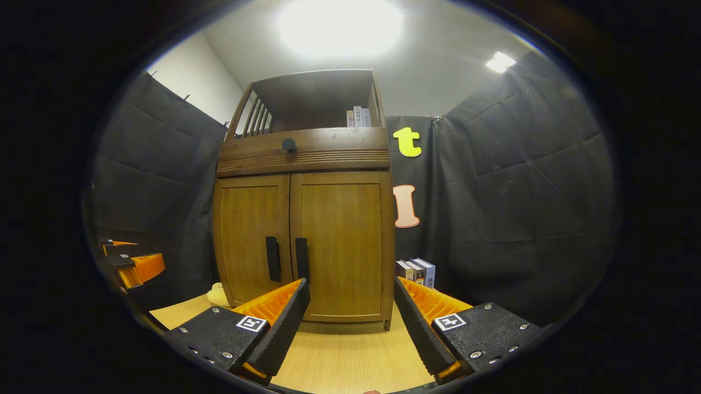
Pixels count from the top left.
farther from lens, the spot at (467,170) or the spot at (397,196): the spot at (397,196)
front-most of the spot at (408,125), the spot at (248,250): the spot at (248,250)
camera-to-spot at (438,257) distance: 968 mm
